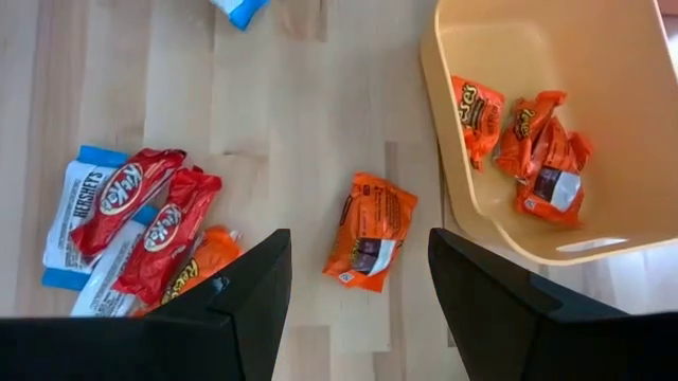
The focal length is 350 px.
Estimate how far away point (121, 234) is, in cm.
22.0
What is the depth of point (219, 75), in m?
0.258
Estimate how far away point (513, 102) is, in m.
0.283
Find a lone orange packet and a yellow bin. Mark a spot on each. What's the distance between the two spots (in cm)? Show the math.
Lone orange packet: pixel (369, 230), depth ~ 23.6 cm
Yellow bin: pixel (551, 64), depth ~ 29.1 cm
Difference in the image plane ~ 21.0 cm
Depth difference = 29.1 - 23.6 = 5.5 cm
Total distance = sqrt(difference in the image plane**2 + depth difference**2) = sqrt(21.0**2 + 5.5**2) = 21.7 cm
